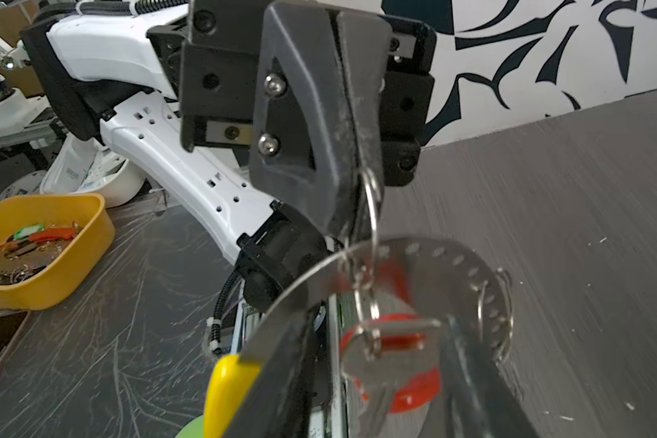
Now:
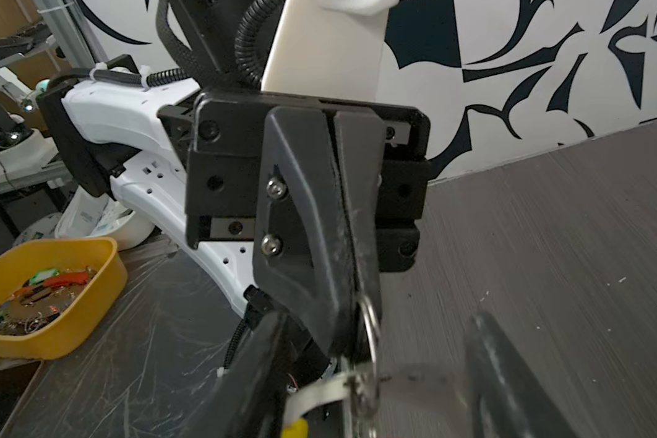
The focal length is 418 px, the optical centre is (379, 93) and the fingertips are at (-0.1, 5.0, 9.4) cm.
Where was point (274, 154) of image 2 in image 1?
[273, 46]
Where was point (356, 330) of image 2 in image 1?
[356, 206]
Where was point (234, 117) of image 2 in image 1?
[231, 9]
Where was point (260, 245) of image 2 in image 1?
[257, 146]
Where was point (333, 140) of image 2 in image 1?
[336, 35]
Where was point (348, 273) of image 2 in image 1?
[349, 152]
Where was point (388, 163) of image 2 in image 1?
[392, 73]
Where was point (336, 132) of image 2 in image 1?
[339, 28]
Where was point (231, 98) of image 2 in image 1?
out of view
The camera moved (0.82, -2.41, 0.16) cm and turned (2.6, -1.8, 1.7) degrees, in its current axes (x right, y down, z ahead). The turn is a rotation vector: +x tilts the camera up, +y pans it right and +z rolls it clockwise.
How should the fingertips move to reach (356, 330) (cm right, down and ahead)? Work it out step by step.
In image 1: (356, 206)
Lens distortion: small
Corrected for the turn = (356, 206) rotated by (-2.6, 1.8, -1.7) degrees = (373, 227)
Disparity in y = 227 − 330 = -103 px
Pixels from centre = 227 − 93 = 134 px
Depth = (focal length × move down − pixels from centre × move ahead) ÷ disparity = (418 × (-2.41) − 134 × 0.16) ÷ (-103) = (-1007.38 − 21.44) ÷ (-103) = -1028.82 ÷ (-103) = 10.0 cm
Right of the camera ≈ -0.5 cm
Down from the camera ≈ 5.3 cm
Offset = (right, down, depth) − fingertips = (-0.5, 5.3, 10.0) − (-0.1, 5.0, 9.4) = (-0.4, 0.3, 0.6) cm
Between the fingers? yes
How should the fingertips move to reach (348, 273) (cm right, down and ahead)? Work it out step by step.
In image 1: (349, 152)
Lens distortion: small
Corrected for the turn = (349, 152) rotated by (-2.6, 1.8, -1.7) degrees = (364, 172)
Disparity in y = 172 − 273 = -101 px
Pixels from centre = 172 − 93 = 79 px
Depth = (focal length × move down − pixels from centre × move ahead) ÷ disparity = (418 × (-2.41) − 79 × 0.16) ÷ (-101) = (-1007.38 − 12.64) ÷ (-101) = -1020.02 ÷ (-101) = 10.1 cm
Right of the camera ≈ -0.7 cm
Down from the camera ≈ 4.1 cm
Offset = (right, down, depth) − fingertips = (-0.7, 4.1, 10.1) − (-0.1, 5.0, 9.4) = (-0.6, -0.9, 0.7) cm
Between the fingers? maybe
